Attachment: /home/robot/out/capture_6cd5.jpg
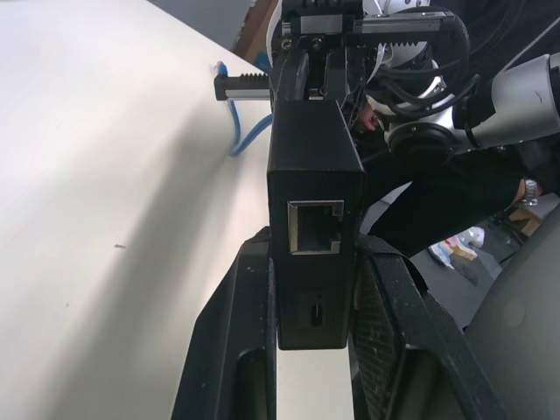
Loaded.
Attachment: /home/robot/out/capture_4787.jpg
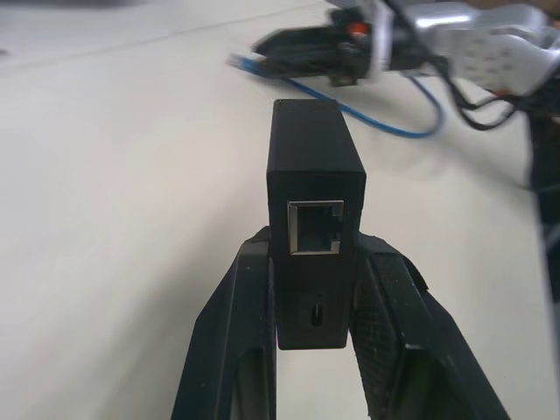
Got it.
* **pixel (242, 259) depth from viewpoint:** 78 mm
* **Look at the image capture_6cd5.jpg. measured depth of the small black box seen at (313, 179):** 70 mm
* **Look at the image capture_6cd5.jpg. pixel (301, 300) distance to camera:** 84 mm
